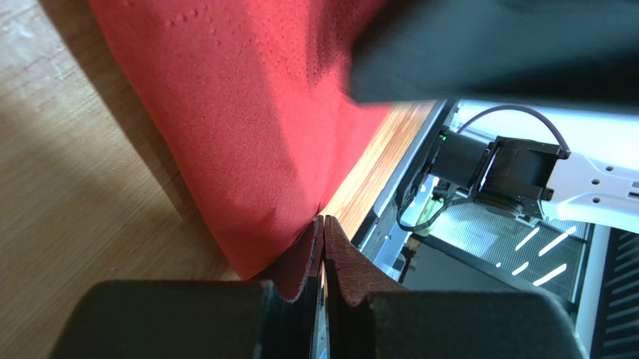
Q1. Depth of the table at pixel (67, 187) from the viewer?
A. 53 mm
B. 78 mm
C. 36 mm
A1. A. 53 mm

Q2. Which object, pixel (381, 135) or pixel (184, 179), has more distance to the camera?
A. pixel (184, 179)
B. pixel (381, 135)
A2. B. pixel (381, 135)

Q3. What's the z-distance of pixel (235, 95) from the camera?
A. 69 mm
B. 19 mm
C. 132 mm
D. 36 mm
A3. A. 69 mm

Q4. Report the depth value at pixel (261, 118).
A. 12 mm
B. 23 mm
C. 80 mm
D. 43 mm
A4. C. 80 mm

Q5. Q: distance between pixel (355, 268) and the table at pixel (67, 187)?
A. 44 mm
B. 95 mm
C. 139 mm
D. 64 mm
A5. D. 64 mm

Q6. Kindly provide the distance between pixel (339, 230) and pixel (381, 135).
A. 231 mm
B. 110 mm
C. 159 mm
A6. B. 110 mm

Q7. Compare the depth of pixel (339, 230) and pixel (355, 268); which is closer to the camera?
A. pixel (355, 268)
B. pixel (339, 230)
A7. A. pixel (355, 268)

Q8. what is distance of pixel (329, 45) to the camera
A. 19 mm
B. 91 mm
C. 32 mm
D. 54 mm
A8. B. 91 mm

